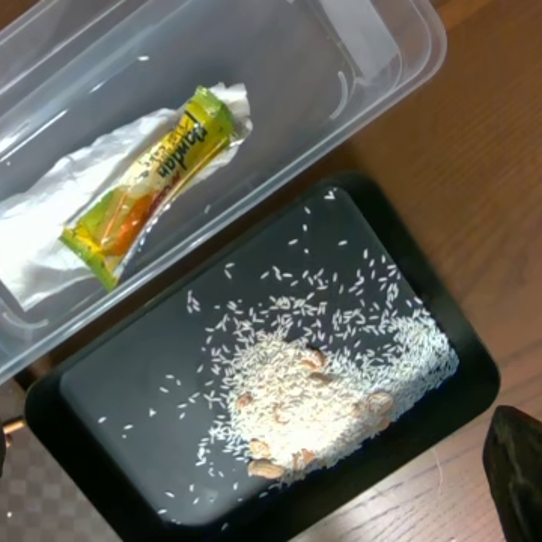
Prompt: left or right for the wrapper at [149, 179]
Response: left

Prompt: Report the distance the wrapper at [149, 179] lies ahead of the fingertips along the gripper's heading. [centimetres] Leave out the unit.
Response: 22.8

